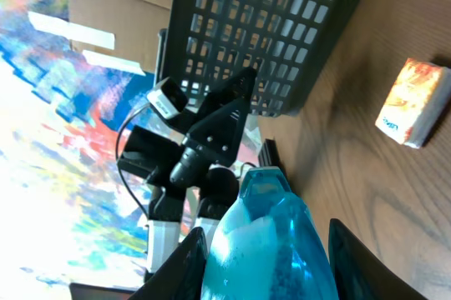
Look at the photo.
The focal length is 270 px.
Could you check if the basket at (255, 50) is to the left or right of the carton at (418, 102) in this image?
left

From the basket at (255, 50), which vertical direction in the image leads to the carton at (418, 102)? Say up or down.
down

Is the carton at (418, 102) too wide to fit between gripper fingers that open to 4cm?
yes

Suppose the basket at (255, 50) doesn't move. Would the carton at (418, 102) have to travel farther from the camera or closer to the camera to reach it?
farther

